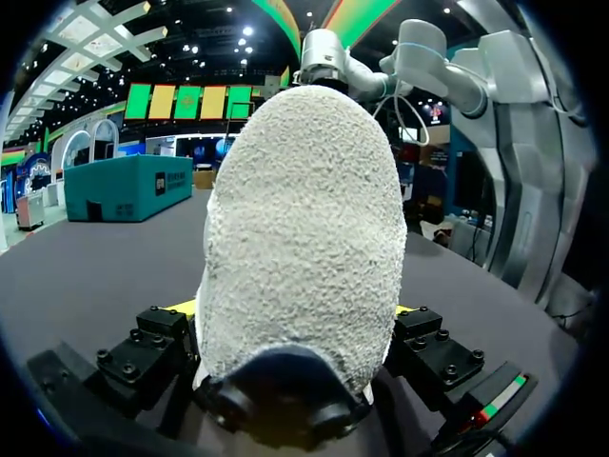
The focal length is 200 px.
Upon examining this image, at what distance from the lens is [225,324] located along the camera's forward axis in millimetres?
51

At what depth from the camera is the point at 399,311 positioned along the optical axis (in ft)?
0.27

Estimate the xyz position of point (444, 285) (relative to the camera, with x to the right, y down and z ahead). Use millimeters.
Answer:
(182, 72, 190)

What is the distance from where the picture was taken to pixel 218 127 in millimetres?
4728

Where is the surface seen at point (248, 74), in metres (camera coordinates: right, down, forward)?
(-1.336, -4.257, 4.352)

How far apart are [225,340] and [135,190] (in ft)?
1.35

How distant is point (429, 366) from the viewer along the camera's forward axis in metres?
0.04

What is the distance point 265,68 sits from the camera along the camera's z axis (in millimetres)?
4385

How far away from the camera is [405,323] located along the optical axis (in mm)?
68

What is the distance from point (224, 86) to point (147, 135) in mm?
2501

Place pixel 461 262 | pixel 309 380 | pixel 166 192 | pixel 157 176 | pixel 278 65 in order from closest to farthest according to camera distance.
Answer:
pixel 309 380 < pixel 461 262 < pixel 157 176 < pixel 166 192 < pixel 278 65

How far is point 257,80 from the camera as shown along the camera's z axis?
4496mm

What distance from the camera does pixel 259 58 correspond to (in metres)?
4.14

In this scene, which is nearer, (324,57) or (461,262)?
(461,262)

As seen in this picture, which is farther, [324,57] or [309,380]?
[324,57]

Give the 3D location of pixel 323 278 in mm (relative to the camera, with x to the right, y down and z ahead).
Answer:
(7, 13, 51)

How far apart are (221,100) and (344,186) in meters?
5.86

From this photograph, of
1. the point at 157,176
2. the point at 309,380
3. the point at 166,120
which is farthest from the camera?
the point at 166,120

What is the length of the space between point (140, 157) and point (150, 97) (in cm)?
587.3

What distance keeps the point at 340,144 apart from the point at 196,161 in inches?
223.60

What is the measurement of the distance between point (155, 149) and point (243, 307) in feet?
19.56

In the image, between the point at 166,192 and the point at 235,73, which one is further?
the point at 235,73

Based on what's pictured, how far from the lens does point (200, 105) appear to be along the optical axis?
4214 mm
